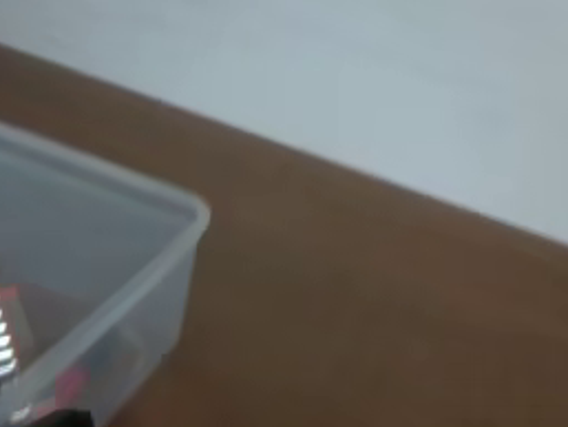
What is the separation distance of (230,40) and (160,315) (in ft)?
1.190

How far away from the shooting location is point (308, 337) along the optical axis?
50.3 cm

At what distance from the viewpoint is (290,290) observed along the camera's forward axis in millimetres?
542

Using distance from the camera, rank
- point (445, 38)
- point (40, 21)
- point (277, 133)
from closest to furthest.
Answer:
point (445, 38), point (277, 133), point (40, 21)

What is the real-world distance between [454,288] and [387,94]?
0.654ft

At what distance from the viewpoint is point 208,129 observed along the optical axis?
0.737m

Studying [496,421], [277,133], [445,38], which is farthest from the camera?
[277,133]

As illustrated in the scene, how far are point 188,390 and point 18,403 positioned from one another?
156 mm

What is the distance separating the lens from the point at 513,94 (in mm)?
607

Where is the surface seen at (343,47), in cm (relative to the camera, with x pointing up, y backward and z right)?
(15.3, -66.0, 5.6)

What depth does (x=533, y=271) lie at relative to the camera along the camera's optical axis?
60.3 centimetres

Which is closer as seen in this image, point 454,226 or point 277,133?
point 454,226

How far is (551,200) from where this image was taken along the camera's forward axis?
635mm

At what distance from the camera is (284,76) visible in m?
0.701

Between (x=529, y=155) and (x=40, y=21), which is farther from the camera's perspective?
(x=40, y=21)

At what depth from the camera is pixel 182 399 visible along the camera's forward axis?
17.53 inches

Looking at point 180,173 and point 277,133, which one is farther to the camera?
point 277,133

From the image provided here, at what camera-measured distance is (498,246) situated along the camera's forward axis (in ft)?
2.067

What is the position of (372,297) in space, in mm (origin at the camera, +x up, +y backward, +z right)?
(-64, -546, 68)

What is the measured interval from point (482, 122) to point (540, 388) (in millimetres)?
254

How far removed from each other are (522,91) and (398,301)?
0.220m

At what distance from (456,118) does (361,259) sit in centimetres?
16.5

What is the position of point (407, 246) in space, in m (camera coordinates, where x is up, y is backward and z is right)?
(-0.029, -0.611, 0.107)
